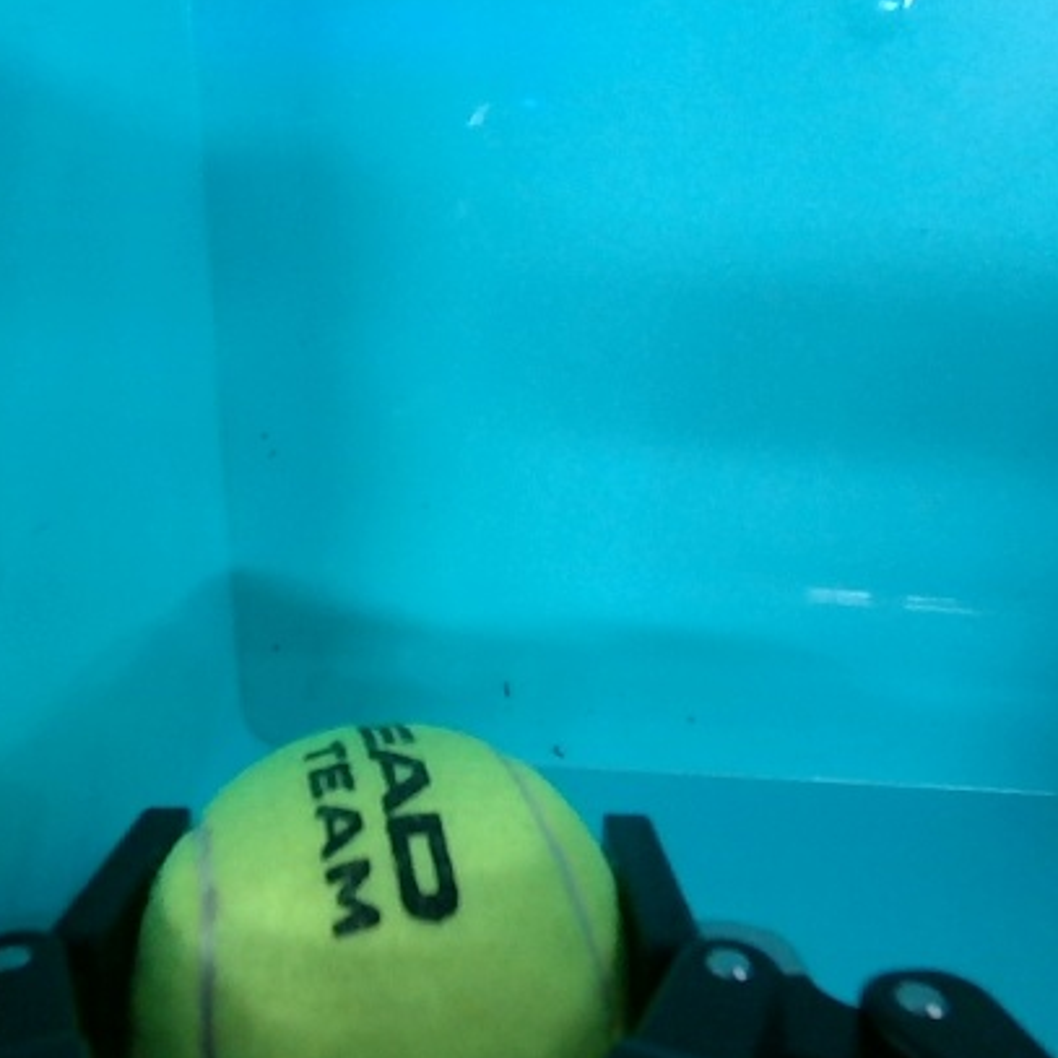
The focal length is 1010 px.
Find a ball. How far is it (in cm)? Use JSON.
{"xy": [378, 931], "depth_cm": 10.9}
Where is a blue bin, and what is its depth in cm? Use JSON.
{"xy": [666, 331], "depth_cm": 18.8}
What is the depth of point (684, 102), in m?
0.17
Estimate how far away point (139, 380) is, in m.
0.17
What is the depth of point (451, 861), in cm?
11.7
